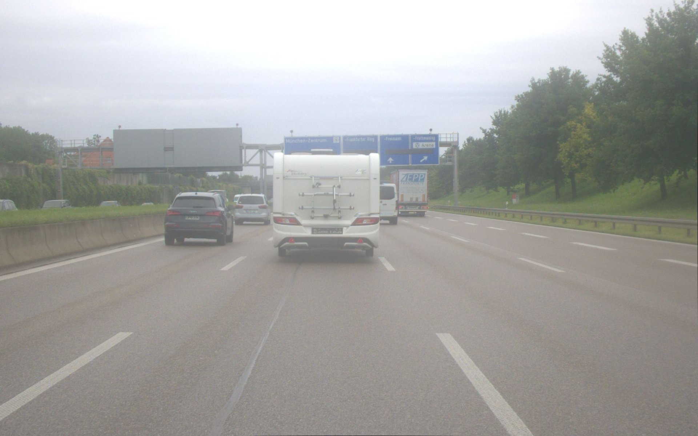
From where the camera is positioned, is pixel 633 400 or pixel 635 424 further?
pixel 633 400

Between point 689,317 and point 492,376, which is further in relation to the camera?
point 689,317

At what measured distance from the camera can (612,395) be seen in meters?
9.69

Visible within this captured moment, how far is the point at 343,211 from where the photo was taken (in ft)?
89.3

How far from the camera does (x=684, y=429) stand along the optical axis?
8.38 metres

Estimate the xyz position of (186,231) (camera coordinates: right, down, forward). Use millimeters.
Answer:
(-4657, 515, 36222)

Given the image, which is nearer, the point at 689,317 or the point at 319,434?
the point at 319,434

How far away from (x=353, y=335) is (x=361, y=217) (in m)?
13.5

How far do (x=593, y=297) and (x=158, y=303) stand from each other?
6.70m

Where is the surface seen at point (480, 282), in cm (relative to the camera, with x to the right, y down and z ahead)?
(242, 125, 2251)

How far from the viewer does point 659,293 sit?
2017cm

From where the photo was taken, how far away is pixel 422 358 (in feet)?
39.0

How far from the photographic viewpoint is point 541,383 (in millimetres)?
10327

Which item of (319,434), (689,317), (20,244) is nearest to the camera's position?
(319,434)

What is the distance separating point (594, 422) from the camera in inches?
336

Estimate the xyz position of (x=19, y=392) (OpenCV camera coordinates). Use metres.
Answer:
(-2.56, 1.39, 9.75)

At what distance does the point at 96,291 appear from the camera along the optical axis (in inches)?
779

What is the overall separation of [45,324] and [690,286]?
40.0ft

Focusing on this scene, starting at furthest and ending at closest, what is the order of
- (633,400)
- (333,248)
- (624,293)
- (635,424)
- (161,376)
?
(333,248) > (624,293) > (161,376) > (633,400) > (635,424)

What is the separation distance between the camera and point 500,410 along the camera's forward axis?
9.09 meters

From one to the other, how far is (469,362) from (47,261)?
17.7 m

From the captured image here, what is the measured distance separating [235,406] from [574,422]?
2.41 meters

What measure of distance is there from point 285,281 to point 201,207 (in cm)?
1417
